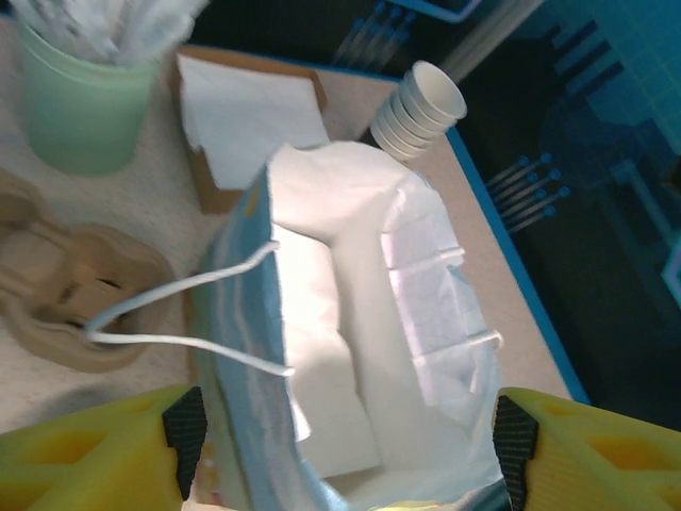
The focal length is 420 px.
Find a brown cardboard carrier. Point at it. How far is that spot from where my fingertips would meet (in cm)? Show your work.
Where the fingertips would meet: pixel (346, 407), depth ≈ 9.3 cm
Brown cardboard carrier: pixel (62, 274), depth ≈ 33.3 cm
Forward = object depth - fingertip depth = 33.3 - 9.3 = 24.0 cm
Right of the fingertips ≈ -22.7 cm
Down from the fingertips ≈ -1.9 cm
Total distance = √(forward² + right² + down²) = √(24.0² + (-22.7)² + (-1.9)²) = 33.1 cm
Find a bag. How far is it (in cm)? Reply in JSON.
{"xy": [417, 335], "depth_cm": 29.6}
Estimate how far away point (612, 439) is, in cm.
6.8
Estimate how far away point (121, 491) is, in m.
0.062
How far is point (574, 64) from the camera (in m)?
0.715
